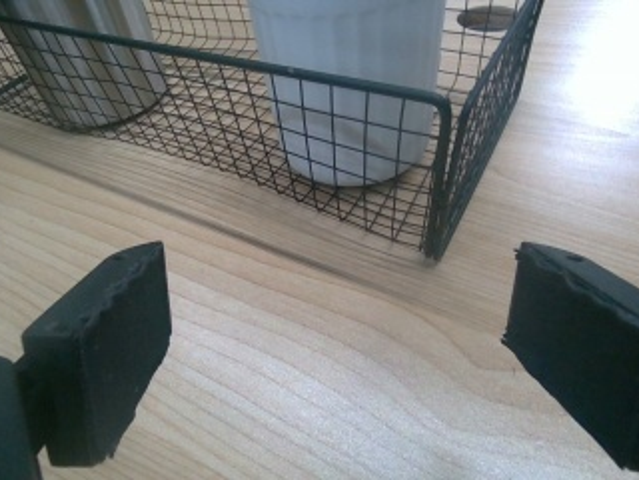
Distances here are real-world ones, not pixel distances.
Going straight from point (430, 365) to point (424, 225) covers 6 centimeters.
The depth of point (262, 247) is 21 centimeters.
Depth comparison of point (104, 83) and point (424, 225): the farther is point (104, 83).
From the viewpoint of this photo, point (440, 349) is 17 centimeters away.
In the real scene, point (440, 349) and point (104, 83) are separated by 25 centimeters, point to point.
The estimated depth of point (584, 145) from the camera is 23 centimeters.
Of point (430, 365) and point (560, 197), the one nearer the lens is point (430, 365).
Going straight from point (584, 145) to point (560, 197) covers 5 centimeters.
